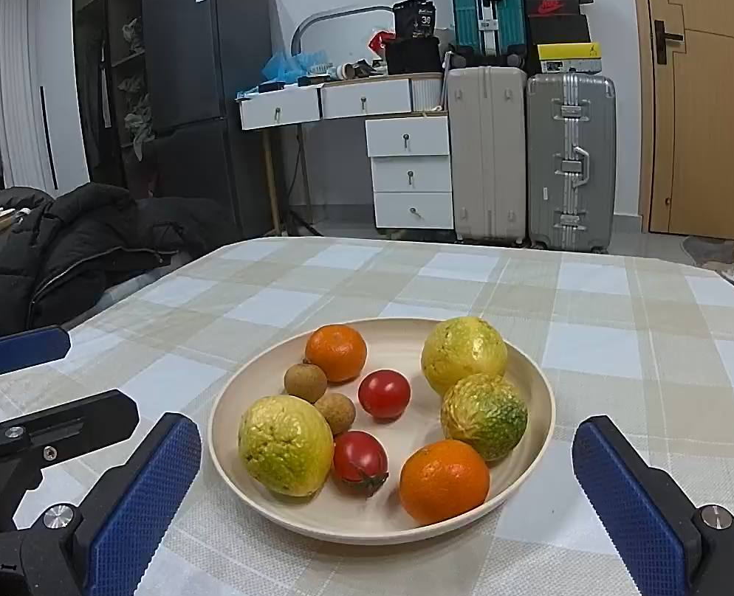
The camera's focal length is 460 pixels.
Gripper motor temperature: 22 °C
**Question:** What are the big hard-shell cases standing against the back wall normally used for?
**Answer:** They are suitcases, used for carrying clothes and belongings when travelling.

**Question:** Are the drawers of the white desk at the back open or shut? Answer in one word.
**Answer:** Shut

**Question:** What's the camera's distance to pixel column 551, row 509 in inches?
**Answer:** Roughly 7.8 in from the viewpoint.

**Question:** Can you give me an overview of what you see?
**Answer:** I see a round, pale dish of mixed fruit and small tomatoes on a table covered with a checked cloth. Behind it are a white desk with drawers, some suitcases and a wooden door, with a black padded coat off to the left. Parts of grippers with blue pads show at the edges of my view.

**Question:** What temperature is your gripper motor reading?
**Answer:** My gripper motor is reading 22 °C.

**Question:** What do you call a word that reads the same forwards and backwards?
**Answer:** A palindrome

